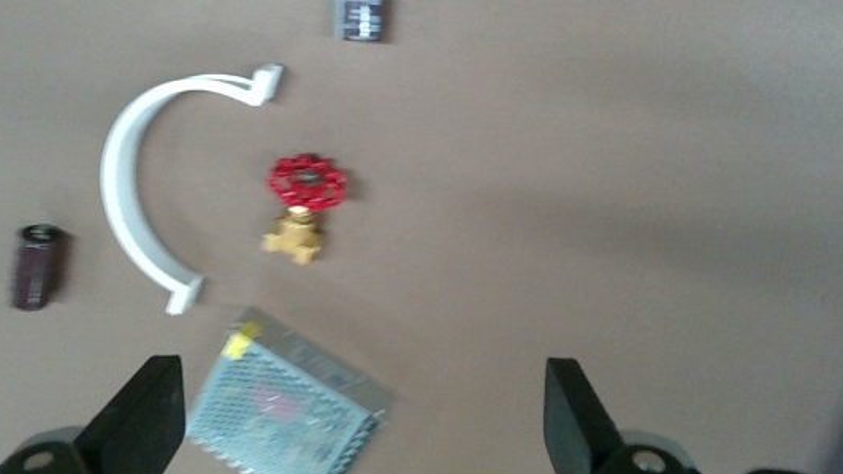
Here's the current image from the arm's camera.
Which would survive longer if the image were gradually cropped from the left: the curved white plastic clip seen at column 122, row 181 or the red-handled brass valve seen at column 305, row 202? Format: JSON
Answer:
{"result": "the red-handled brass valve"}
Which side of the frame should the arm head for if it wants to touch the small dark cylindrical electrolytic capacitor seen at column 35, row 268: left or right? Format: JSON
Answer:
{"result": "left"}
Imagine showing someone this image flipped left-to-right; which object would they see farther right, the small dark cylindrical electrolytic capacitor seen at column 35, row 268 or the red-handled brass valve seen at column 305, row 202? Format: JSON
Answer:
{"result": "the small dark cylindrical electrolytic capacitor"}
If you crop this photo from the bottom edge upward, is the curved white plastic clip seen at column 122, row 181 the last of the two to be cut away, compared with the small dark cylindrical electrolytic capacitor seen at column 35, row 268? Format: JSON
Answer:
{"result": "yes"}
